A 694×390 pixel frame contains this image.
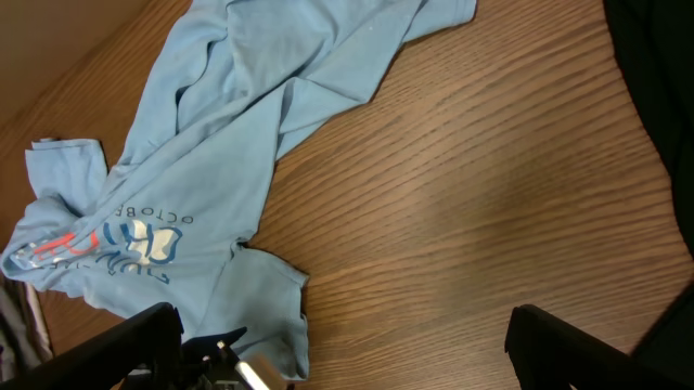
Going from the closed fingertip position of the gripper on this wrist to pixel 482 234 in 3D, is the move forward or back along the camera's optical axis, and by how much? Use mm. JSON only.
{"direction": "forward", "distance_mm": 224}

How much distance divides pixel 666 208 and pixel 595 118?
8.7 cm

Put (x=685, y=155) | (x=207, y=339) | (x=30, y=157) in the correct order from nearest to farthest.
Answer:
(x=685, y=155) → (x=207, y=339) → (x=30, y=157)

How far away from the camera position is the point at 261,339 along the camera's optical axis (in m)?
0.41

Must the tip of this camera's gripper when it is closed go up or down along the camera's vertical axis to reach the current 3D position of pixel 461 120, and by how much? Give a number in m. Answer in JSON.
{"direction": "up", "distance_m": 0.100}

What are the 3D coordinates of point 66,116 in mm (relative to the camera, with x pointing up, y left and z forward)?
(107, 384, 483)

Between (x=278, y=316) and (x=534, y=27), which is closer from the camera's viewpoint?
(x=534, y=27)

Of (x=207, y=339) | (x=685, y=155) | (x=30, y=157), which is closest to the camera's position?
(x=685, y=155)

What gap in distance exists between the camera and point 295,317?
39.2 cm

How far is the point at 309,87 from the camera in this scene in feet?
1.14

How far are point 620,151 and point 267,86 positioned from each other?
1.022ft

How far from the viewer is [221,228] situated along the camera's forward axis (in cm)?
41.6

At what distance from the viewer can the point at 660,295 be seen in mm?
278

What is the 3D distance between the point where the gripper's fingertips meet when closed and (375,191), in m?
0.26

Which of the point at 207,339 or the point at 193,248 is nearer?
the point at 207,339

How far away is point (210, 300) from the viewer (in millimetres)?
434

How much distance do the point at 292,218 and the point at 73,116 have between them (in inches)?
14.03

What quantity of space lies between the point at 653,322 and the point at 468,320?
0.14 m

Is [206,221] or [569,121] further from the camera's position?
[206,221]

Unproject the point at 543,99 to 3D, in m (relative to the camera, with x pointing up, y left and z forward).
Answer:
(0.079, -0.166, 0.291)

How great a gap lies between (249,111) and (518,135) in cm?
25.9

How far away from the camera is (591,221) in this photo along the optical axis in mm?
289

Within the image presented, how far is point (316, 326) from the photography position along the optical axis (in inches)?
15.28

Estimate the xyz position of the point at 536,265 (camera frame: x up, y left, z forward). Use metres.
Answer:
(-0.064, -0.169, 0.307)

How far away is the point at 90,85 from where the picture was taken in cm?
46.1

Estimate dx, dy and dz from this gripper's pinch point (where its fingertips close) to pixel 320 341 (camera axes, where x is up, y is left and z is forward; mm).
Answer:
(-129, 26, 293)

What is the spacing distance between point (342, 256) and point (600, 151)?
0.810ft
